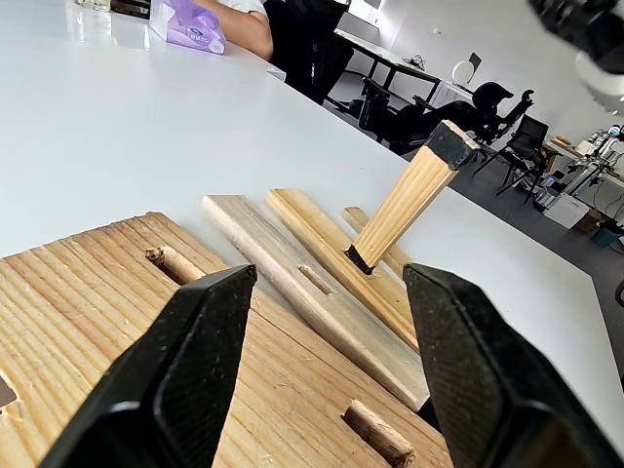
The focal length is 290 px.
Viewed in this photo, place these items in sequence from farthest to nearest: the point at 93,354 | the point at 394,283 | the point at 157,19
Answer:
the point at 157,19 > the point at 394,283 > the point at 93,354

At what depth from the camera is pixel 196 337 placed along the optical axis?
0.201 ft

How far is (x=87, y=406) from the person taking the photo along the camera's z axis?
52 mm

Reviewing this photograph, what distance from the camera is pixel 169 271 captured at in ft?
0.581

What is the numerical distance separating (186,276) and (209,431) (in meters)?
0.123

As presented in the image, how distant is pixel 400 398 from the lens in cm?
17.5

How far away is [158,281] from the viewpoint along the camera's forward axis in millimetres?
157

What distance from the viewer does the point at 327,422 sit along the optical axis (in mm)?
134

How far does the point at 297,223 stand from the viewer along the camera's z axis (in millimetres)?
273

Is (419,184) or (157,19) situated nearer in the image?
(419,184)

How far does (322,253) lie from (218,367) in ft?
0.623

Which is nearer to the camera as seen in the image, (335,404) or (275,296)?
(335,404)

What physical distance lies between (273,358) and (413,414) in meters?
0.078

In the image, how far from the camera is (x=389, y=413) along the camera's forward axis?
0.486ft

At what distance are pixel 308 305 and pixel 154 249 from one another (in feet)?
0.323

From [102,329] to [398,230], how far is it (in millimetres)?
190

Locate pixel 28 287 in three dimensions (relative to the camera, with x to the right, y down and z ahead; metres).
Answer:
(-0.127, 0.015, 0.128)

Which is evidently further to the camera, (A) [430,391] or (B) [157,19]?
(B) [157,19]

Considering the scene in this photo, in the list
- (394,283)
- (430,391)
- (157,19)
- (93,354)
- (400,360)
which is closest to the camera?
(430,391)

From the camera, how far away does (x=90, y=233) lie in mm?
161

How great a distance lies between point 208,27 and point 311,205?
1.892ft

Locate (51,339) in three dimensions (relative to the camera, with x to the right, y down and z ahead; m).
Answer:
(-0.107, 0.035, 0.117)

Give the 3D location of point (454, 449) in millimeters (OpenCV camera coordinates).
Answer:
(31, 45, 67)
